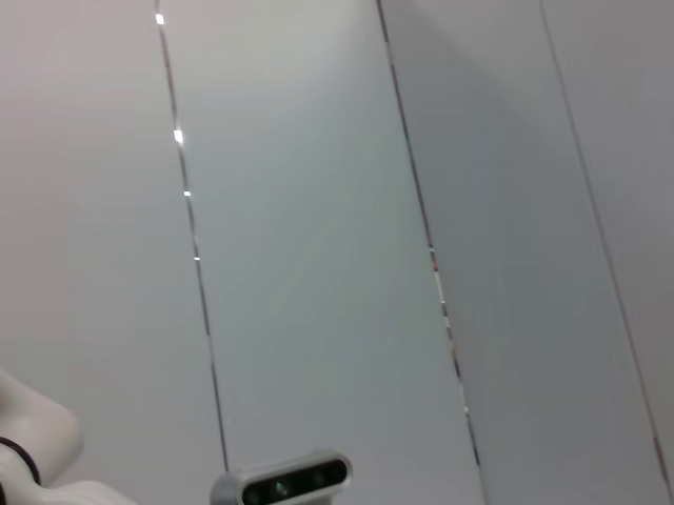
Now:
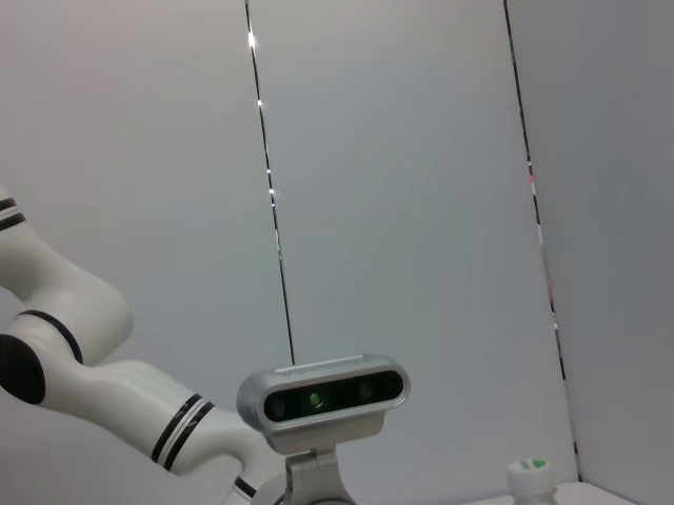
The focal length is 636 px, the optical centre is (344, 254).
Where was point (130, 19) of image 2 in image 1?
[68, 146]
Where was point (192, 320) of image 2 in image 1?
[126, 430]
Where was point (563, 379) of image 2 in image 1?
[478, 464]
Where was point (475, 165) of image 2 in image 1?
[389, 270]
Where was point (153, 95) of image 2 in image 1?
[90, 215]
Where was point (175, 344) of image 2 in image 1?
[109, 455]
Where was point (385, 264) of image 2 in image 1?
[313, 364]
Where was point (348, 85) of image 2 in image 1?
[273, 202]
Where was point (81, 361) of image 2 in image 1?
[40, 483]
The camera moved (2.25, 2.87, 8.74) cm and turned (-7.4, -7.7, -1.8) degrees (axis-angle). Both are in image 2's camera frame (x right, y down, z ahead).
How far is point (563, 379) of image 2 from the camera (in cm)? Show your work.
Same point in image 1: (478, 464)
Lens distortion: small
With the camera's turn undone = (478, 464) rotated by (7.4, 7.7, 1.8) degrees = (559, 387)
Parallax in y = 387 - 379 = 8 px, too small to triangulate
Estimated depth: about 99.2 cm
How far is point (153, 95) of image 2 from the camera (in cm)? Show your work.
Same point in image 1: (90, 215)
Lens distortion: small
With the camera's turn undone = (90, 215) rotated by (7.4, 7.7, 1.8) degrees = (184, 128)
Parallax in y = 128 - 95 = 33 px
Pixels from centre = 128 - 254 = -126 px
Depth = (focal length * move down - pixels from centre * move ahead) / parallax = (636 * 2.87 - (-126) * 8.74) / 33 = (1825.32 - (-1101.24)) / 33 = 2926.56 / 33 = 88.7 cm
